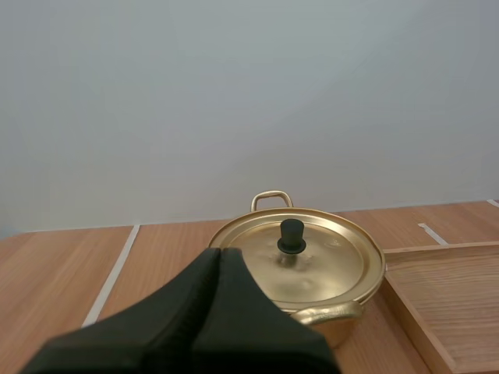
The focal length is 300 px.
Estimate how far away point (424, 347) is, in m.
0.258
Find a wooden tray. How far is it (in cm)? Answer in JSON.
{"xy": [439, 288], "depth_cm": 32.8}
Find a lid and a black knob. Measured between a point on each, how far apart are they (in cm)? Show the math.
Lid: at (309, 257), depth ≈ 28.1 cm
Black knob: at (291, 243), depth ≈ 28.5 cm
Difference in the image plane ≈ 2.0 cm
Depth difference = 28.5 − 28.1 = 0.4 cm
Total distance = √(difference in the image plane² + depth difference²) = √(2.0² + 0.4²) = 2.0 cm
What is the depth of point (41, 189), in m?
0.457
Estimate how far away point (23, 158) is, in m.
0.435
